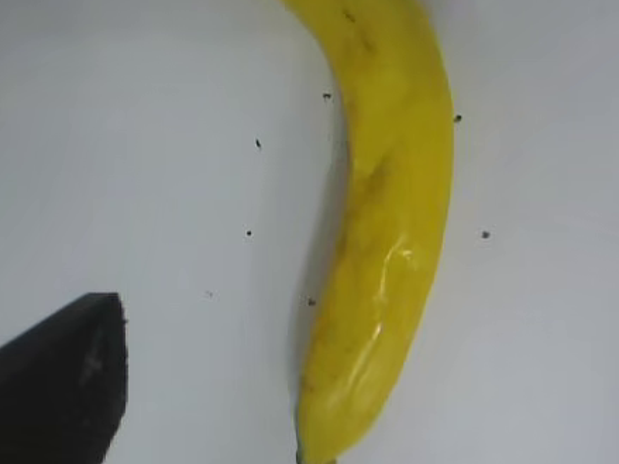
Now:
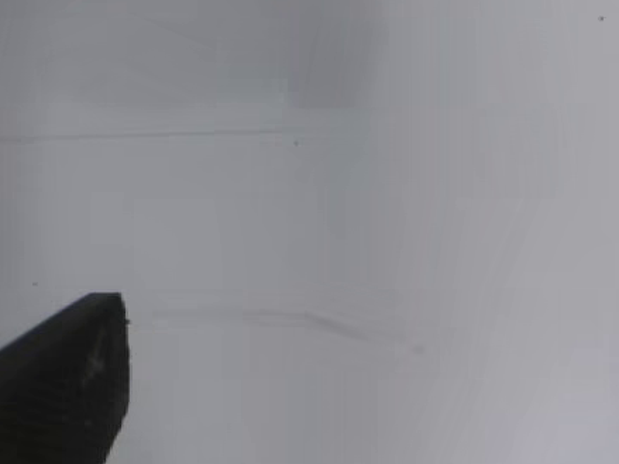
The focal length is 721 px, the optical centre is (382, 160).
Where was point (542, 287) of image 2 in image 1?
out of view
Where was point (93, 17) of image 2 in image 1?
out of view
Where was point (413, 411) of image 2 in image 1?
[567, 48]
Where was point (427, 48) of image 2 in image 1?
out of view
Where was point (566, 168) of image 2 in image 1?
out of view
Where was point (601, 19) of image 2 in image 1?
out of view
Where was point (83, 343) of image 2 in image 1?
on the gripper
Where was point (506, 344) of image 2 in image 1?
out of view
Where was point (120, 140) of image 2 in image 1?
out of view
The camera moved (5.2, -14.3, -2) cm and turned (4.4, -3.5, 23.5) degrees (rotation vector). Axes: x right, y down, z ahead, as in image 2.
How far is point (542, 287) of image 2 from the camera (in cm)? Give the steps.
In image 1: out of view, so can't triangulate
Estimated depth ≈ 27.9 cm
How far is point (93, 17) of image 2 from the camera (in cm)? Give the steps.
In image 1: out of view, so can't triangulate
Estimated depth ≈ 27.2 cm
